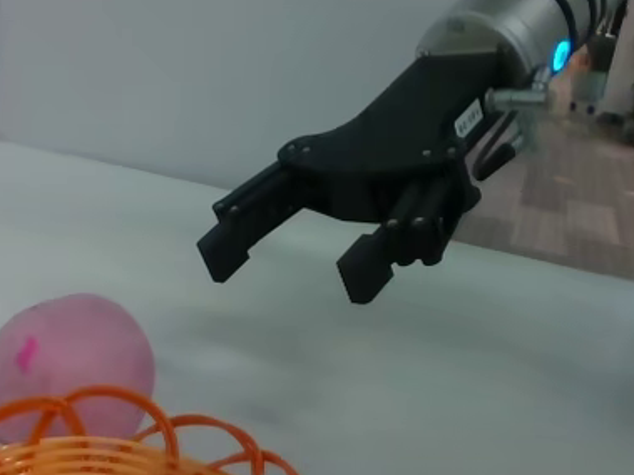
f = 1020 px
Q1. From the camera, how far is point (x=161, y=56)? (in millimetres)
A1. 769 mm

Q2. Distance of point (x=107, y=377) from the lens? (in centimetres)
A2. 33.2 cm

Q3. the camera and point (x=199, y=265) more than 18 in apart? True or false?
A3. true

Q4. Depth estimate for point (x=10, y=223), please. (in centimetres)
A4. 59.9 cm

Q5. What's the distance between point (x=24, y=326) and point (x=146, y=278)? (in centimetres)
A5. 20.6 cm

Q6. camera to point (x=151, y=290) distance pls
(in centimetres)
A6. 52.9 cm

